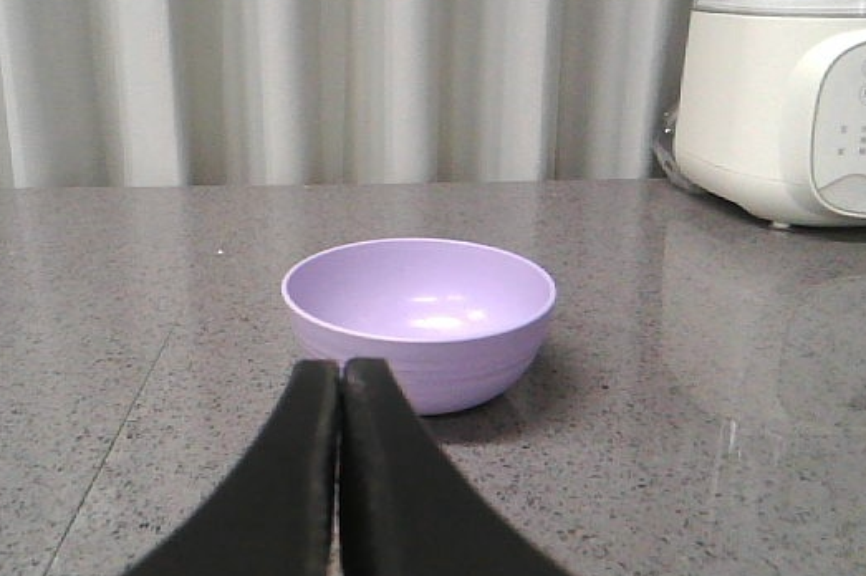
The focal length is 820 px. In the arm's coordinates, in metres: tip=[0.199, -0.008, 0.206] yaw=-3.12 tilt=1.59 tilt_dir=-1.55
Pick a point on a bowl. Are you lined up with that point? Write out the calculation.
Bowl: pixel (452, 310)
Spot straight below the gripper: below the image
Offset right in the image ≈ 0.063 m
Offset up in the image ≈ 0.303 m
Image right, in the arm's axes = (cos(yaw), sin(yaw)) = (cos(-3.12), sin(-3.12)) = (-1.000, -0.022)
Image up, in the arm's axes = (-sin(yaw), cos(yaw)) = (0.022, -1.000)
Move = offset right × image right + offset up × image up = 0.063 × (-1.000, -0.022) + 0.303 × (0.022, -1.000) = (-0.056, -0.304) m
New position = tip + move = (0.199, -0.008) + (-0.056, -0.304) = (0.143, -0.312) m
Distance to move = √((-0.056)² + (-0.304)²) = 0.309 m
Lined up (within 0.02 m)? 0.309 ≥ 0.02, so no
